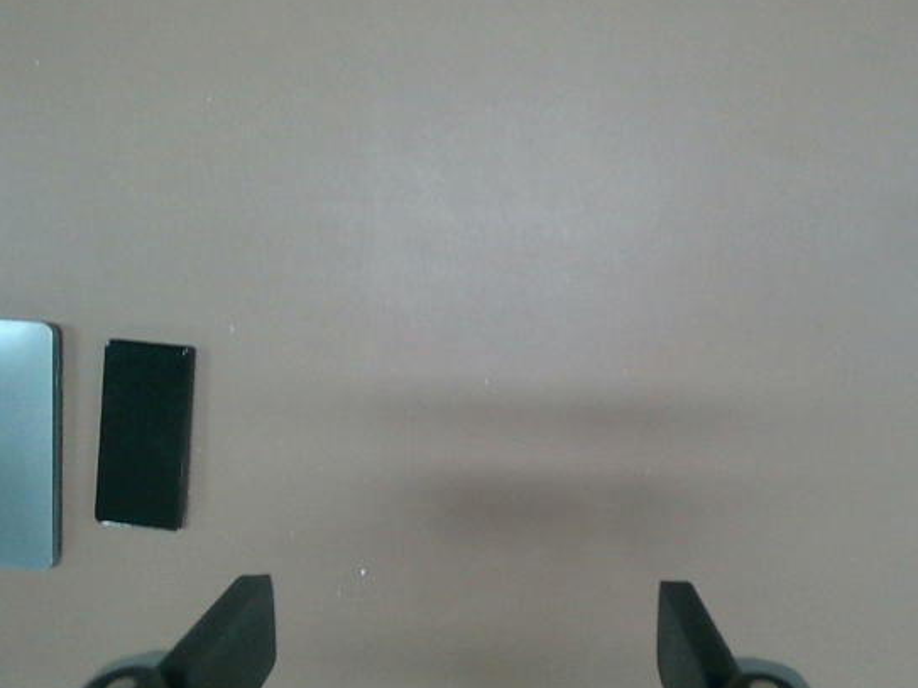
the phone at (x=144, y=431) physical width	3.0in.
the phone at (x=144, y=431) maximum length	6.2in.
